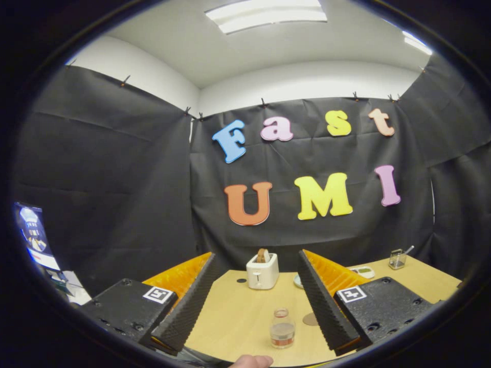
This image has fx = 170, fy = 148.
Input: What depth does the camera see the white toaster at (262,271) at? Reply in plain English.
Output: The distance between the lens and the white toaster at (262,271) is 65.5 cm.
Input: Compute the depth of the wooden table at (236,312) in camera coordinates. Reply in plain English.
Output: The scene depth at the wooden table at (236,312) is 45.6 cm.
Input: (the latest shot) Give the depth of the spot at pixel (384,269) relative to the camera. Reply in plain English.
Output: The spot at pixel (384,269) is at a depth of 53.4 cm.
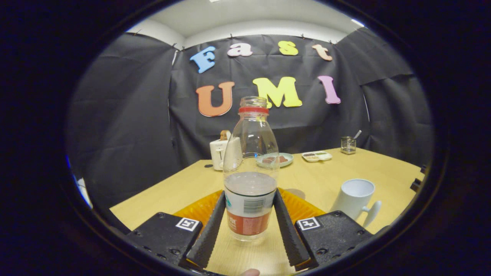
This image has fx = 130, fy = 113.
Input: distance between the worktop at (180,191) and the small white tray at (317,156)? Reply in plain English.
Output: The vector from the worktop at (180,191) to the small white tray at (317,156) has a length of 66.2 cm.
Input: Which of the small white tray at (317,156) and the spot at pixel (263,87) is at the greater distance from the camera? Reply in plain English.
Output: Checking the small white tray at (317,156) against the spot at pixel (263,87), the farther from the camera turns out to be the spot at pixel (263,87).
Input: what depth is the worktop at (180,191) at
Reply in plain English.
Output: Relative to the camera, the worktop at (180,191) sits at a depth of 36.0 cm.
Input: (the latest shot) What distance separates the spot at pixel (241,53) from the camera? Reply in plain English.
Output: Seen from the camera, the spot at pixel (241,53) lies at a depth of 86.0 cm.
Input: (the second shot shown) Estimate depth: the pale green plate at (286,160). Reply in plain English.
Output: Looking through the camera, the pale green plate at (286,160) is about 57.0 cm away.
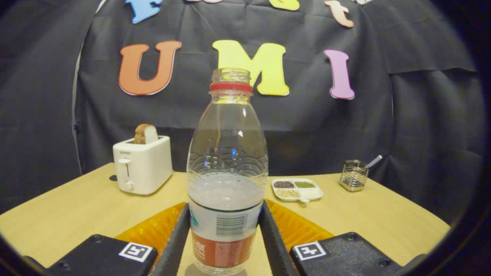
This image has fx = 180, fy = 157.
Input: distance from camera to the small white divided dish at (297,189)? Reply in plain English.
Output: The small white divided dish at (297,189) lies at roughly 53.3 cm from the camera.
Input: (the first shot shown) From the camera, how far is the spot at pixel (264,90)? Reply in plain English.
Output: The spot at pixel (264,90) sits 176.6 cm from the camera.
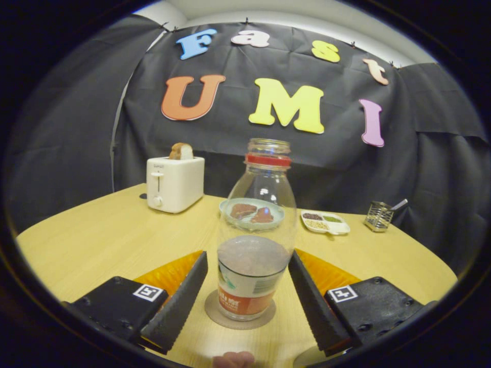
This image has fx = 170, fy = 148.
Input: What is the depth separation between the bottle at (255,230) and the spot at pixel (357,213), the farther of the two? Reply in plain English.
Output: The front-to-back separation from the bottle at (255,230) back to the spot at pixel (357,213) is 63.6 cm.
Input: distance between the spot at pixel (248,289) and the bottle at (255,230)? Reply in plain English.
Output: As the crow flies, the spot at pixel (248,289) to the bottle at (255,230) is 6.1 cm.
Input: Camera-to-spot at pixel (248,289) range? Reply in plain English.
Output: From the lens, the spot at pixel (248,289) is about 10.7 cm away.
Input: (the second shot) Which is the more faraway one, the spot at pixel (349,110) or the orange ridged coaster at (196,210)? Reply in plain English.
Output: Between the spot at pixel (349,110) and the orange ridged coaster at (196,210), the greater distance from the camera belongs to the spot at pixel (349,110).
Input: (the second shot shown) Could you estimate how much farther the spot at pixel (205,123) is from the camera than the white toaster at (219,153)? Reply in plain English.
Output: Taking the white toaster at (219,153) as the reference, the spot at pixel (205,123) is farther away by 29.3 cm.
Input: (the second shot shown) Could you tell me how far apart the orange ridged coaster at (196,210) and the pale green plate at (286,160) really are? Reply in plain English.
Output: Measured point to point, the orange ridged coaster at (196,210) and the pale green plate at (286,160) are 53.0 cm apart.
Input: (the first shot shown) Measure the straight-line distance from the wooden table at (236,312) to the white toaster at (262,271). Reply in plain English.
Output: The wooden table at (236,312) and the white toaster at (262,271) sit about 25.6 cm from each other.
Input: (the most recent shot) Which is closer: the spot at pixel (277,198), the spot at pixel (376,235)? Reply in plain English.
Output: The nearer to the camera, of the spot at pixel (277,198) and the spot at pixel (376,235), is the spot at pixel (277,198).
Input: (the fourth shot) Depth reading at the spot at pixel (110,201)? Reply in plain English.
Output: The spot at pixel (110,201) lies at roughly 41.3 cm from the camera.
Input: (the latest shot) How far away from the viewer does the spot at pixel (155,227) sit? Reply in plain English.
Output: The estimated depth of the spot at pixel (155,227) from the camera is 33.2 cm.
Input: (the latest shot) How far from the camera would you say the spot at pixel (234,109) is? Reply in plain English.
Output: In camera coordinates, the spot at pixel (234,109) has a depth of 67.0 cm.
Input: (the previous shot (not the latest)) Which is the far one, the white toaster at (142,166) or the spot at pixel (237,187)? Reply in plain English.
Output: Of the white toaster at (142,166) and the spot at pixel (237,187), the more distant from the viewpoint is the white toaster at (142,166).
